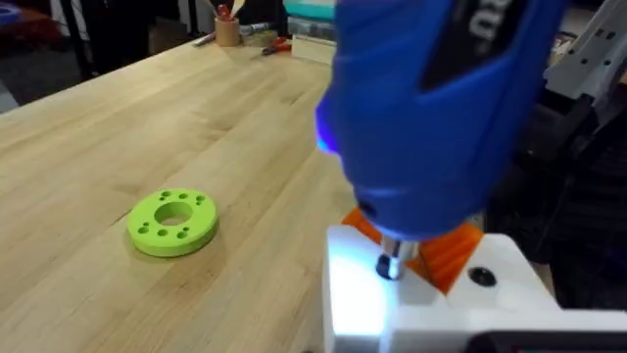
| the point at (232, 287) camera depth (inches) | 12.5 |
| depth difference (the point at (49, 301) farther than the point at (483, 38)) (inches) | 9.3 |
| the point at (216, 319) camera range (inches) | 11.6 |
| the point at (304, 249) range from camera (inches) | 14.0 |
| spatial distance the point at (503, 326) to the point at (216, 319) (inches) | 10.3 |
| sensor-to-point at (503, 326) distance (inches) | 3.0 |
| range to the point at (408, 297) (inches) | 3.5 |
